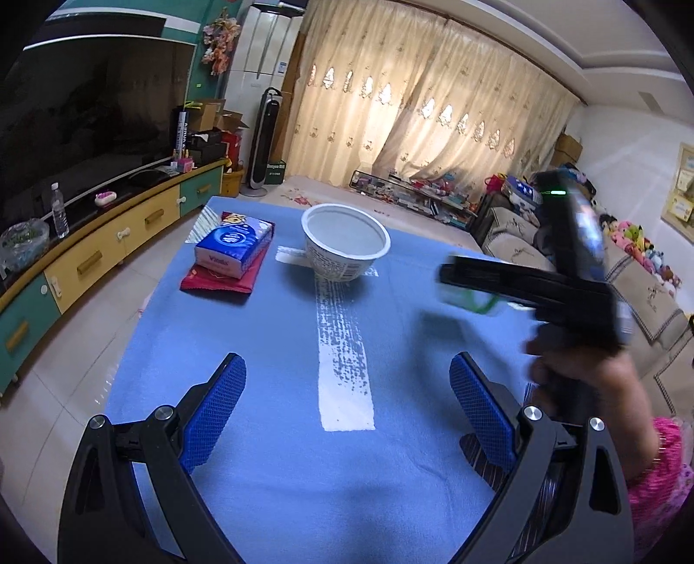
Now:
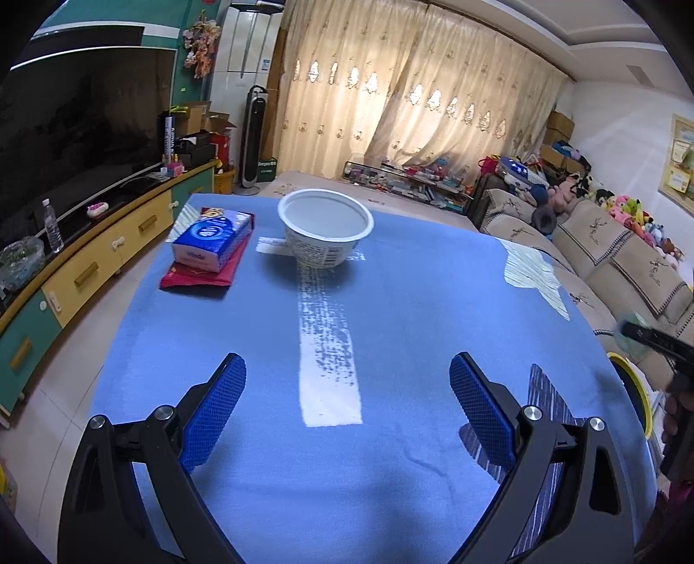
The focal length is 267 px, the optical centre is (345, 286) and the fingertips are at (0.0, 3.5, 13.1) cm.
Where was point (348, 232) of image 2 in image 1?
[367, 250]
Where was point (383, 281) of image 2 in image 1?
[394, 297]
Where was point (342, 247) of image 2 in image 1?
[361, 264]
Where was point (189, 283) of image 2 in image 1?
[211, 287]
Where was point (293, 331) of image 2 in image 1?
[311, 341]
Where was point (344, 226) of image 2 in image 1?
[363, 243]
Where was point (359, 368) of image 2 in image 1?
[372, 378]
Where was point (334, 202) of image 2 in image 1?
[354, 219]
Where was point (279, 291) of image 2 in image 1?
[298, 301]
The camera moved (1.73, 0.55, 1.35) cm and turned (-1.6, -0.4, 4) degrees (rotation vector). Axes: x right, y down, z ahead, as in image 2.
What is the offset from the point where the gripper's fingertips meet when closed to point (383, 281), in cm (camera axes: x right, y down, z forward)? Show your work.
Same point in image 1: (394, 297)
Lens distortion: too large to triangulate
Depth ≈ 27.3 cm
Right of the camera = (x − centre x) × depth ÷ focal length = (383 − 345) × 27.3 ÷ 267 = 3.9 cm
Down from the camera = (y − centre y) × depth ÷ focal length = (281 − 286) × 27.3 ÷ 267 = -0.5 cm
Offset = (right, down, depth) − fingertips = (3.9, -0.5, 27.3) − (0.0, 3.5, 13.1) = (3.9, -4.0, 14.2) cm
Would the fingertips close on that exact spot? no
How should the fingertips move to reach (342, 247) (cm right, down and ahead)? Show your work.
Same point in image 1: (361, 264)
Lens distortion: small
Without the rotation = (361, 264) rotated by (1.6, 0.4, -4) degrees = (361, 255)
Disparity in x = 361 − 342 = 19 px
Pixels from centre = 361 − 345 = 16 px
Depth = (focal length × move right − pixels from centre × move ahead) ÷ disparity = (267 × 1.73 − 16 × 1.35) ÷ 19 = (461.91 − 21.6) ÷ 19 = 440.31 ÷ 19 = 23.2 cm
Right of the camera = (x − centre x) × depth ÷ focal length = (342 − 345) × 23.2 ÷ 267 = -0.3 cm
Down from the camera = (y − centre y) × depth ÷ focal length = (247 − 286) × 23.2 ÷ 267 = -3.4 cm
Offset = (right, down, depth) − fingertips = (-0.3, -3.4, 23.2) − (0.0, 3.5, 13.1) = (-0.3, -6.9, 10.1) cm
Would the fingertips close on that exact spot? no
